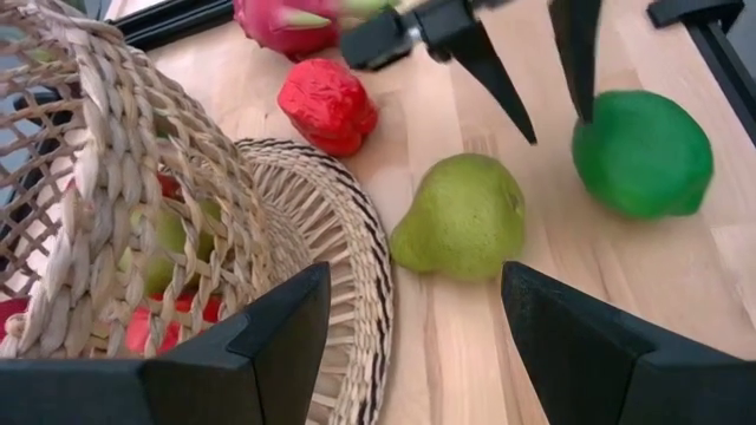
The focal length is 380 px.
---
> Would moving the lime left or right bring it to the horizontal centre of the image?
left
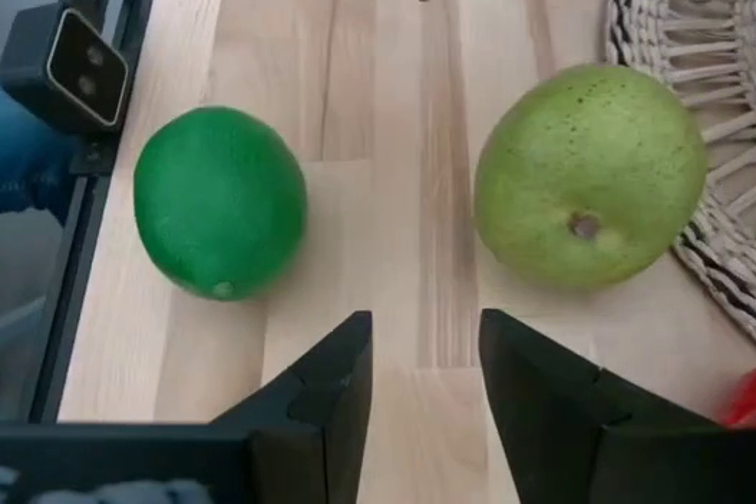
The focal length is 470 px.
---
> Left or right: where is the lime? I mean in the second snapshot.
left
